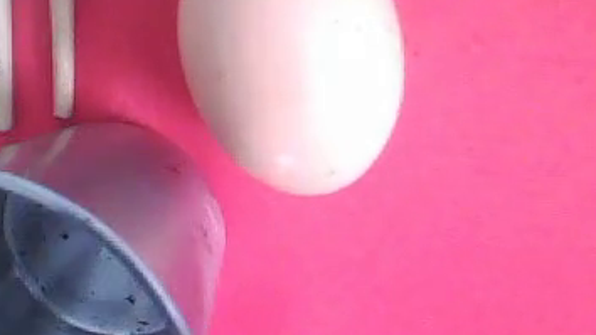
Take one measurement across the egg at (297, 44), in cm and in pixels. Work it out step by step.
Actual size ≈ 4.2 cm
Opposite edges: (179, 44), (401, 44)
Size in the image = 401 - 179 = 222 px
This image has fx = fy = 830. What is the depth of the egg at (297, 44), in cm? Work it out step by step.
Distance = focal length · actual size / size in the image = 830 · 4.2 / 222 = 15.7 cm
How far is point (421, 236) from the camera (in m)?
0.19
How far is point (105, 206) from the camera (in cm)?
12.7
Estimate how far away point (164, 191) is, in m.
0.16
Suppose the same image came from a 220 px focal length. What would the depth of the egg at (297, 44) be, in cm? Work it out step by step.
Distance = focal length · actual size / size in the image = 220 · 4.2 / 222 = 4.2 cm
